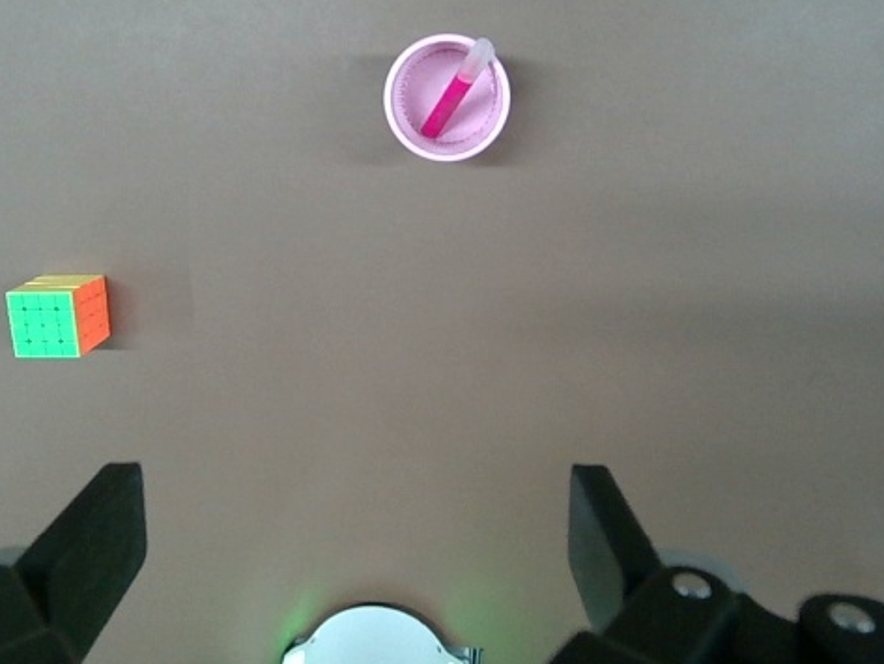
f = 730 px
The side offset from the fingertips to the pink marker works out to 2.5in to the right.
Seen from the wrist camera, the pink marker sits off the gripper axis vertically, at 6.2in up.
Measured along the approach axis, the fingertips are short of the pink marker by 13.9in.
